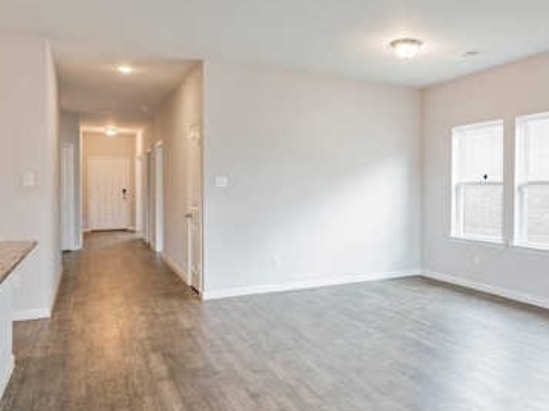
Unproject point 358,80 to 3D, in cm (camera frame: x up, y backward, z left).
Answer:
(163, -593, -111)

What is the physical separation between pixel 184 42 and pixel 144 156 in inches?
272

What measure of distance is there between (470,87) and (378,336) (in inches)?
132

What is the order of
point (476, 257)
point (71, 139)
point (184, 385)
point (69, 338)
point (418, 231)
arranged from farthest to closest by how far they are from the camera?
point (71, 139) → point (418, 231) → point (476, 257) → point (69, 338) → point (184, 385)

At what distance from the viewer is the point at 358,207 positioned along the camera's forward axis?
19.8 ft

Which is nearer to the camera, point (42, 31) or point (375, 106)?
point (42, 31)

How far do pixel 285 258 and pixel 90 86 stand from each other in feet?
12.1

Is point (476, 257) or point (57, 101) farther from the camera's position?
point (57, 101)

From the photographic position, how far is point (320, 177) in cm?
581

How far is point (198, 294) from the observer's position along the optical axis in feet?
18.5

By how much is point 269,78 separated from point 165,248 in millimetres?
3877

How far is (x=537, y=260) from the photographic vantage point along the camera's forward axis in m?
4.52

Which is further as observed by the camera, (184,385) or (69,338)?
(69,338)

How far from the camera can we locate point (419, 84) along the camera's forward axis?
19.9ft

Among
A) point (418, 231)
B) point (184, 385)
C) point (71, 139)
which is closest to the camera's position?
point (184, 385)

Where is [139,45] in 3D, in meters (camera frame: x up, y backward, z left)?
(1.57, -4.81, 1.26)

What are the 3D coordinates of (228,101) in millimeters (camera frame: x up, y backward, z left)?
(1167, -5364, 476)

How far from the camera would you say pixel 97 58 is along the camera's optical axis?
5413 millimetres

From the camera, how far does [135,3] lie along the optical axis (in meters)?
3.71

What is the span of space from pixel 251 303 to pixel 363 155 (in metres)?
2.39

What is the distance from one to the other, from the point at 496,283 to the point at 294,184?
2645mm

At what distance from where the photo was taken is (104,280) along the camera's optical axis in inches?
263

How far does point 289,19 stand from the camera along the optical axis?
3845 mm
